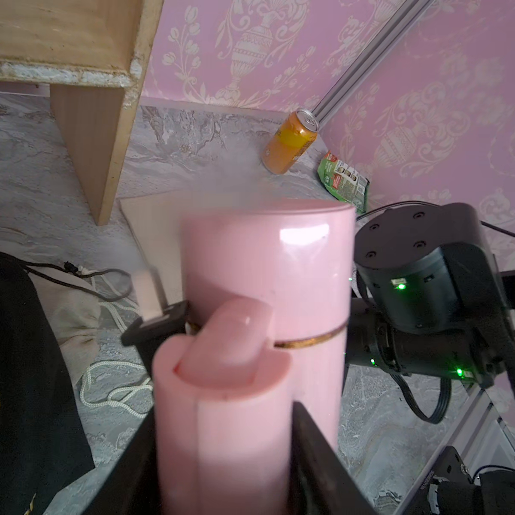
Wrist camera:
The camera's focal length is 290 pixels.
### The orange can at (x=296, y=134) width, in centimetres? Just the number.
6.2

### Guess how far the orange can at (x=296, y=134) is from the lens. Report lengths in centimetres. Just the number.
52.5

